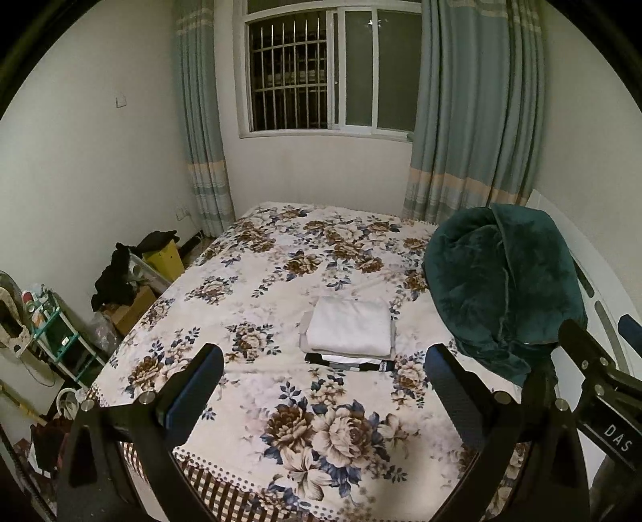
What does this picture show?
It shows black robot grippers over a floral-covered bed with a stack of folded cloth and a bunched dark green fabric item on it.
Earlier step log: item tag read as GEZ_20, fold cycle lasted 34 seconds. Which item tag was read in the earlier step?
GEZ_20
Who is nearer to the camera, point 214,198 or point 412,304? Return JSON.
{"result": "point 412,304"}
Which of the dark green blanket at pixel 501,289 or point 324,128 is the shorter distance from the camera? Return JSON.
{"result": "dark green blanket at pixel 501,289"}
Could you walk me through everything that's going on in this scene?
A bedroom is seen from above the foot of a bed covered with a cream floral sheet, with a small stack of folded cloth in the middle and a bunched dark green fabric item near the headboard. Behind the bed is a window with bars, framed by blue-grey curtains, and boxes and a small green rack stand along the left side. Black robot grippers reach in from the lower part of the view.
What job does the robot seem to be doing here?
It seems to be folding and stacking laundry on a bed.
